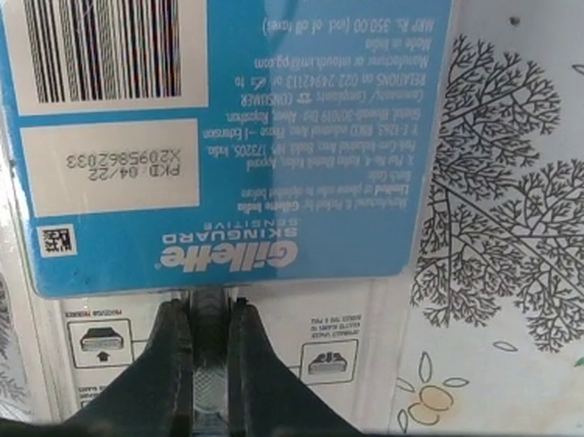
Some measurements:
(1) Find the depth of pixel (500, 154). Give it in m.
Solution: 0.15 m.
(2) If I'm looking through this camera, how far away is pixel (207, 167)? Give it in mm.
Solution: 120 mm.
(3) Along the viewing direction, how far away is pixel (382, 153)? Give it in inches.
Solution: 5 in.
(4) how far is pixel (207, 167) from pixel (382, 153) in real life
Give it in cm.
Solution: 4 cm.
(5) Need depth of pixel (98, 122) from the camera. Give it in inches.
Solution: 4 in.
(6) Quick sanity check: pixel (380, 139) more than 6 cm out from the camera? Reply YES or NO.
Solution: YES.
